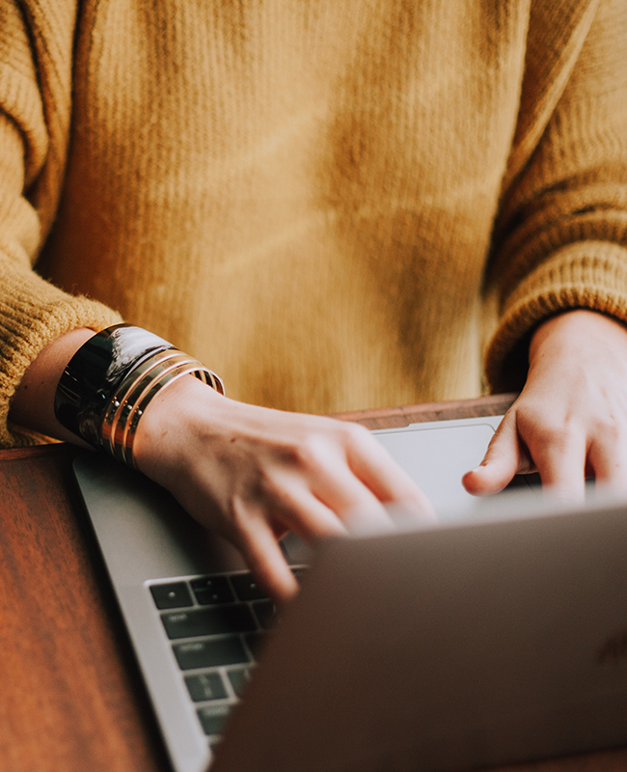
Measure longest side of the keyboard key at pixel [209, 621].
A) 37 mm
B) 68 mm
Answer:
A)
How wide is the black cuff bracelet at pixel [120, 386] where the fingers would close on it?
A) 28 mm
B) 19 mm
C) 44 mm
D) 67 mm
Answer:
D)
